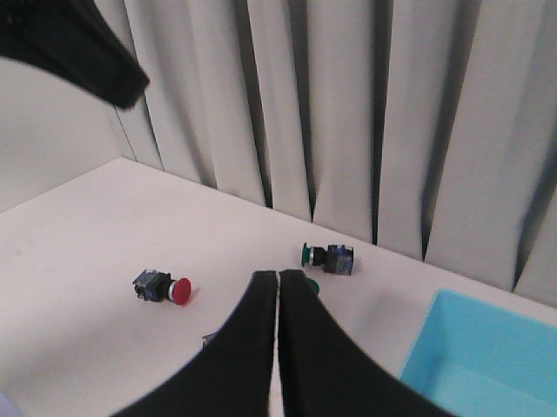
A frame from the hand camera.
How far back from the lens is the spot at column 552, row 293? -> Looks like 56.4 centimetres.
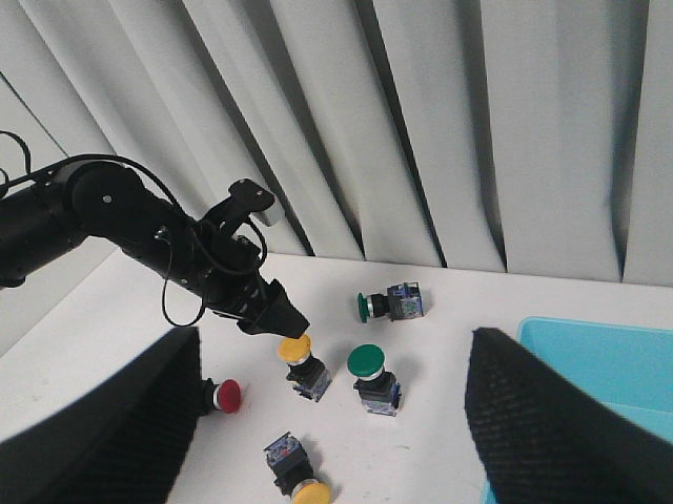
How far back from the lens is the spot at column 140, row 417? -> Looks like 8.0 centimetres.
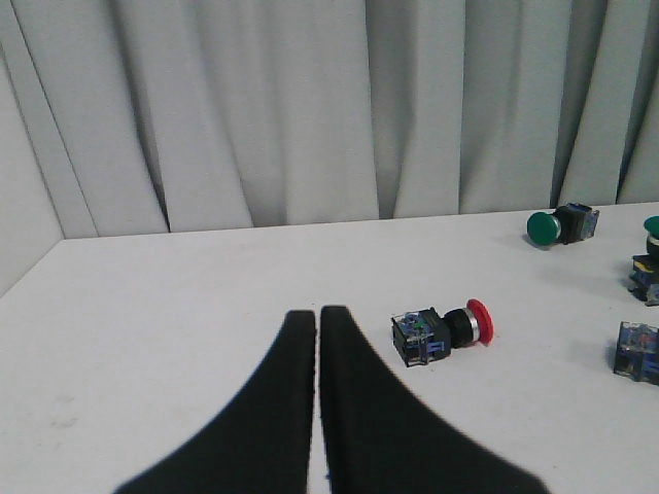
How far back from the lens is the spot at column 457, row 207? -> Looks like 65.5 centimetres.
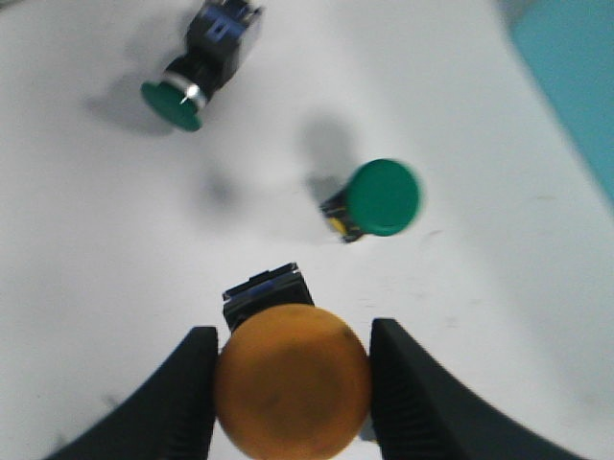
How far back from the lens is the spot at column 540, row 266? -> Looks like 31.9 centimetres.
